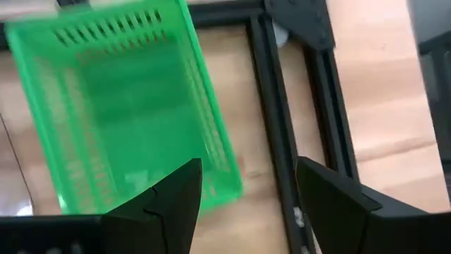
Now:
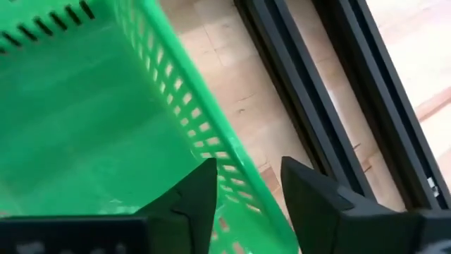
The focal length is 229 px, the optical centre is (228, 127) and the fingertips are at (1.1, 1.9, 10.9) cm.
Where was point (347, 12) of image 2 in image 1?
[320, 70]
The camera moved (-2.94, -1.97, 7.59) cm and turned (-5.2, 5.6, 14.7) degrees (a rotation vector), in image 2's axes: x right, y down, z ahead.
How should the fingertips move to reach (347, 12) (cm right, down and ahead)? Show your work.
Match in image 1: (320, 70)
Lens distortion: small
Without the rotation = (320, 70) rotated by (5.2, -5.6, -14.7) degrees = (278, 31)
Shift in x = 278 − 347 = -69 px
Pixels from centre = 278 − 228 = 50 px
Depth = (focal length × move right − pixels from centre × move ahead) / shift = (229 × (-2.94) − 50 × 7.59) / (-69) = (-673.26 − 379.5) / (-69) = -1052.76 / (-69) = 15.3 cm
Right of the camera ≈ 8.0 cm
Down from the camera ≈ -7.9 cm
From the fingertips = (right, down, depth) − fingertips = (8.0, -7.9, 15.3) − (1.1, 1.9, 10.9) = (6.9, -9.8, 4.4) cm
Would closing now pinch that exact spot? no
